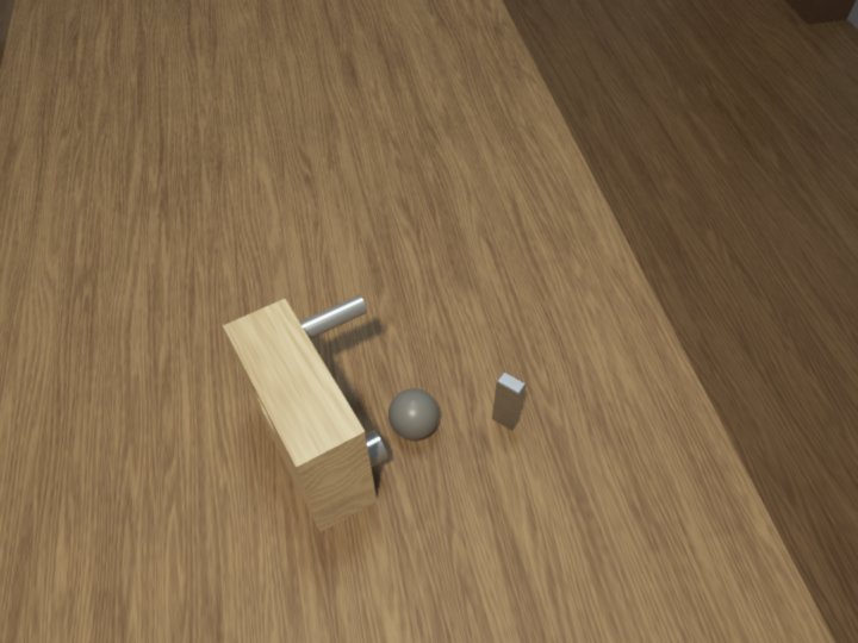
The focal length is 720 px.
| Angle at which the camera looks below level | 54° |
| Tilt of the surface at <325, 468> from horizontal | 90° |
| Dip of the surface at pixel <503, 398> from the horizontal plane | 90° |
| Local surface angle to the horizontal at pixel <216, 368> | 0° |
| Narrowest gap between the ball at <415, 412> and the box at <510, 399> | 43 millimeters |
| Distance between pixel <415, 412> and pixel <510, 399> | 72 millimeters |
